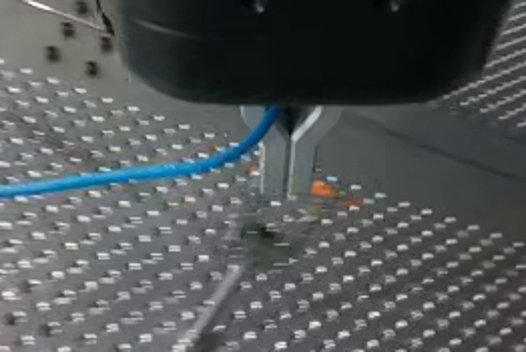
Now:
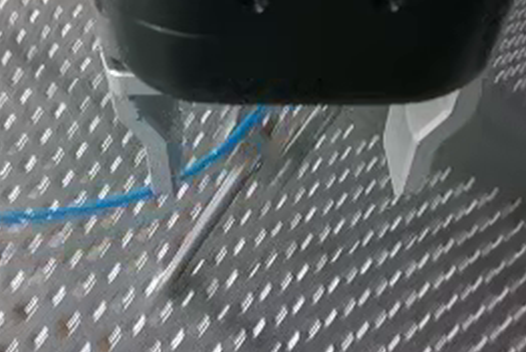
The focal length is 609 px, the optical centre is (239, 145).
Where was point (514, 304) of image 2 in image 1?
[513, 342]
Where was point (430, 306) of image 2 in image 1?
[430, 351]
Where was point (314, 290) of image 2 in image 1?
[322, 343]
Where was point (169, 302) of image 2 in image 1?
out of view
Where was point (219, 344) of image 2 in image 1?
out of view
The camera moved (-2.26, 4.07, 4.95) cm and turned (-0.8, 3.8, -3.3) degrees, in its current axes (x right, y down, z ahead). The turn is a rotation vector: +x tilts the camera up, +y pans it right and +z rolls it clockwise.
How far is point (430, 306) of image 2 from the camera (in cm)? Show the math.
Match in image 1: (430, 351)
Lens distortion: small
Without the rotation = (430, 351) rotated by (0.8, -3.8, 3.3) degrees = (374, 347)
Disparity in x = 374 − 430 = -56 px
Pixels from centre = 374 − 239 = 135 px
Depth = (focal length × move right − pixels from centre × move ahead) / disparity = (609 × (-2.26) − 135 × 4.95) / (-56) = (-1376.34 − 668.25) / (-56) = -2044.59 / (-56) = 36.5 cm
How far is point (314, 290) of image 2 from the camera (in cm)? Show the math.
Match in image 1: (322, 343)
Lens distortion: small
Without the rotation = (322, 343) rotated by (0.8, -3.8, 3.3) degrees = (270, 336)
Disparity in y = 336 − 290 = 46 px
Pixels from centre = 336 − 145 = 191 px
Depth = (focal length × move down − pixels from centre × move ahead) / disparity = (609 × 4.07 − 191 × 4.95) / 46 = (2478.63 − 945.45) / 46 = 1533.18 / 46 = 33.3 cm
